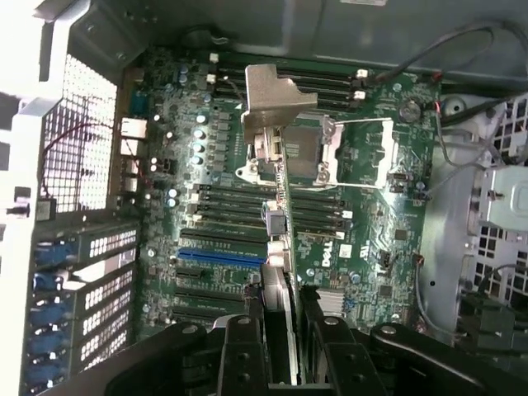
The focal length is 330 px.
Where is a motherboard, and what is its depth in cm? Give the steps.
Pixel: (358, 153)
Endpoints: (130, 190), (423, 218)
Size in the image = √((423 - 130)² + (218 - 190)²) = 294 px
Real size ≈ 29.5 cm
Distance = focal length × real size / size in the image = 330 × 29.5 / 294 = 33.1 cm
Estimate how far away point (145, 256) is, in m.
0.337
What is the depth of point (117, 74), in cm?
28.9
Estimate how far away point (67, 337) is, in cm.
23.0
